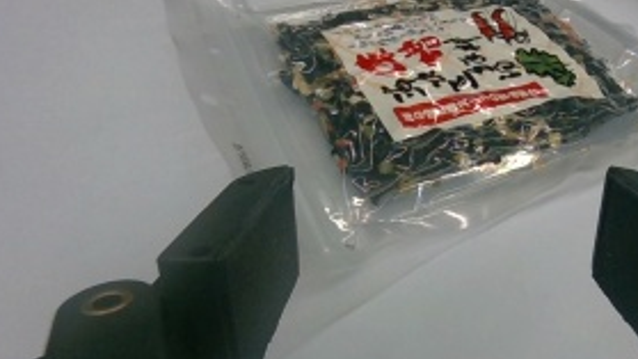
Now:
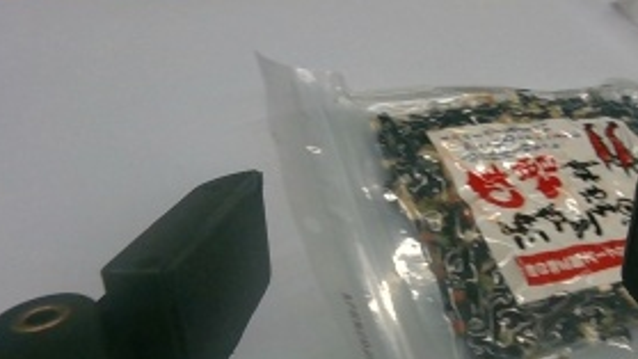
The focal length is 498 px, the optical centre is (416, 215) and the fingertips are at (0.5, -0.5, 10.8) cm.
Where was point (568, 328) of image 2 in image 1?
[441, 155]
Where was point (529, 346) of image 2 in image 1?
[403, 171]
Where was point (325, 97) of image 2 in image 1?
[227, 13]
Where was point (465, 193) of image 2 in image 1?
[353, 70]
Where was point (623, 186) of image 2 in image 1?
[503, 53]
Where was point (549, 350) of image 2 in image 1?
[424, 175]
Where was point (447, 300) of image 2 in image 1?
[332, 147]
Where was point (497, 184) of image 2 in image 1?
[383, 61]
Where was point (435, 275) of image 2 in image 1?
[322, 130]
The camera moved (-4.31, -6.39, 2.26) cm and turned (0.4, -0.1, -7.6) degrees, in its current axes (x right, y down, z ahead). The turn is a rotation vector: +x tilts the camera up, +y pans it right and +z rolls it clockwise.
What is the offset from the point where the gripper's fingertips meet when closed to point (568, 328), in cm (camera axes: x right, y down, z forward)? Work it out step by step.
Match in image 1: (441, 155)
Lens distortion: small
With the camera's turn undone = (441, 155) rotated by (-0.4, 0.1, 7.6) degrees = (449, 162)
Parallax in y = 162 - 328 = -166 px
Pixels from centre = 162 - 215 = -53 px
Depth = (focal length · move down - pixels from centre · move ahead) / parallax = (498 · (-6.39) - (-53) · 2.26) / (-166) = (-3182.22 - (-119.78)) / (-166) = -3062.44 / (-166) = 18.4 cm
Right of the camera = (x - centre x) · depth / focal length = (568 - 416) · 18.4 / 498 = 5.6 cm
Down from the camera = (y - centre y) · depth / focal length = (328 - 215) · 18.4 / 498 = 4.2 cm
Offset = (right, down, depth) - fingertips = (5.6, 4.2, 18.4) - (0.5, -0.5, 10.8) = (5.1, 4.7, 7.6) cm
Between the fingers? no
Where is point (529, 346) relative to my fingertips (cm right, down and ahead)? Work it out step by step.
Match in image 1: (403, 171)
Lens distortion: small
With the camera's turn undone = (403, 171) rotated by (-0.4, 0.1, 7.6) degrees = (410, 173)
Parallax in y = 173 - 346 = -173 px
Pixels from centre = 173 - 215 = -42 px
Depth = (focal length · move down - pixels from centre · move ahead) / parallax = (498 · (-6.39) - (-42) · 2.26) / (-173) = (-3182.22 - (-94.92)) / (-173) = -3087.3 / (-173) = 17.8 cm
Right of the camera = (x - centre x) · depth / focal length = (529 - 416) · 17.8 / 498 = 4.0 cm
Down from the camera = (y - centre y) · depth / focal length = (346 - 215) · 17.8 / 498 = 4.7 cm
Offset = (right, down, depth) - fingertips = (4.0, 4.7, 17.8) - (0.5, -0.5, 10.8) = (3.5, 5.2, 7.0) cm
Between the fingers? no
